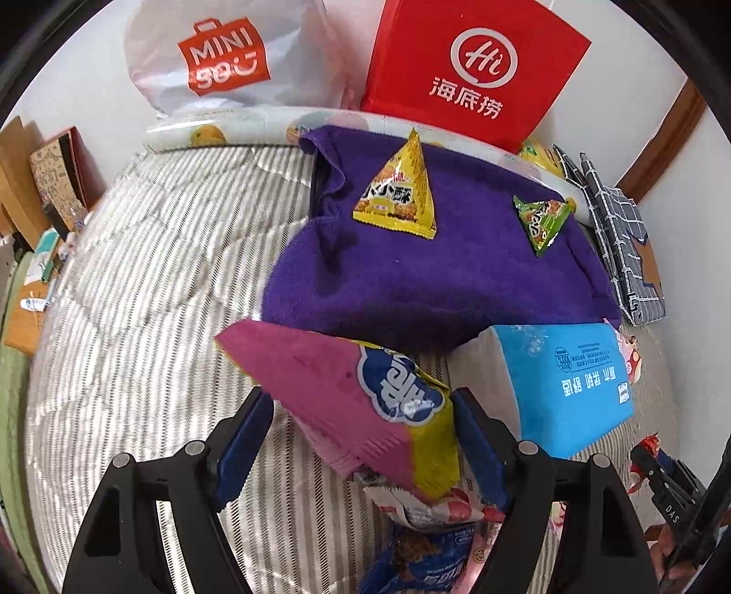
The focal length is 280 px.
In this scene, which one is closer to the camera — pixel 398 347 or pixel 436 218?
pixel 398 347

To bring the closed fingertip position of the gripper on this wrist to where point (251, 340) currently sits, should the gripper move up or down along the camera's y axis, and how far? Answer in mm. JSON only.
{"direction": "up", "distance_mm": 28}

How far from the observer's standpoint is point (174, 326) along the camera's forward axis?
157mm

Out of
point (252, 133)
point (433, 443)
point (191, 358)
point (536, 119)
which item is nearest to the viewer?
point (433, 443)

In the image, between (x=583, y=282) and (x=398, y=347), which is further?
(x=583, y=282)

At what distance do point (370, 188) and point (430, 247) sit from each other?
0.070 meters

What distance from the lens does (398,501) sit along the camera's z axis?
0.108 m

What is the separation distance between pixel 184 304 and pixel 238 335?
0.415ft

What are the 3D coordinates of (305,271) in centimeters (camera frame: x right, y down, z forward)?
(-3.1, -2.5, 15.0)

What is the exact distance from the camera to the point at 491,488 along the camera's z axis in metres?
0.066

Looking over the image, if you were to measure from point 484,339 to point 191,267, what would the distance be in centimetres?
20.4

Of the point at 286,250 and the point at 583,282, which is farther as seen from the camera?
the point at 583,282

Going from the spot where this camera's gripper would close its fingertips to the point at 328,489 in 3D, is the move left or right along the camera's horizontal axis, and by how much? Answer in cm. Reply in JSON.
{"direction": "left", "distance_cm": 1.8}

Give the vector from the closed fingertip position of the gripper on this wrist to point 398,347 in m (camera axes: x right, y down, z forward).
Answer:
(0.023, -0.016, 0.038)

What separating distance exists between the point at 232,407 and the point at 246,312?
62 mm

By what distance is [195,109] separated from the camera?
206 millimetres

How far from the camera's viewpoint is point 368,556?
0.120 meters

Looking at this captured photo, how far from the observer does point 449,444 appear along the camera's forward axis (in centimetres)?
9.5

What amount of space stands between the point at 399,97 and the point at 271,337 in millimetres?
335

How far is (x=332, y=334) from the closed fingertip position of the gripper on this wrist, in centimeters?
3.7

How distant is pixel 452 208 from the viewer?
0.260m

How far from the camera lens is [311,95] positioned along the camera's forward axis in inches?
9.21

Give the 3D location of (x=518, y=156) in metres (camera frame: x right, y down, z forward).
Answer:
(0.217, -0.223, 0.297)

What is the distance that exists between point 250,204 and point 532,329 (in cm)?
23.3

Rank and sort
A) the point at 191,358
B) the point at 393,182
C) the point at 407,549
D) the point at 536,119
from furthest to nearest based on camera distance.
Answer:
the point at 536,119 > the point at 393,182 > the point at 191,358 > the point at 407,549

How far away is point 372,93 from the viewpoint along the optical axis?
0.259 metres

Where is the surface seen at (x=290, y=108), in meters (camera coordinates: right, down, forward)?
(-0.073, -0.218, 0.226)
